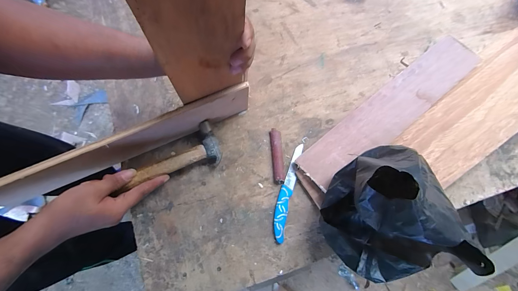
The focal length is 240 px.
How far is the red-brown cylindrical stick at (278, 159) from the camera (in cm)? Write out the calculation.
Endpoints: (274, 128), (279, 184)
Real size ≈ 10.8 cm
Size in pixels = √((279 - 274)² + (184 - 128)²) = 56 px
Depth = focal length × real size / size in pixels = 240 × 10.8 / 56 = 46.3 cm
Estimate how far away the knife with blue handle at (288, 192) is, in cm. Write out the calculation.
Endpoints: (298, 145), (277, 244)
Real size ≈ 19.0 cm
Size in pixels = √((298 - 277)² + (244 - 145)²) = 101 px
Depth = focal length × real size / size in pixels = 240 × 19.0 / 101 = 45.1 cm
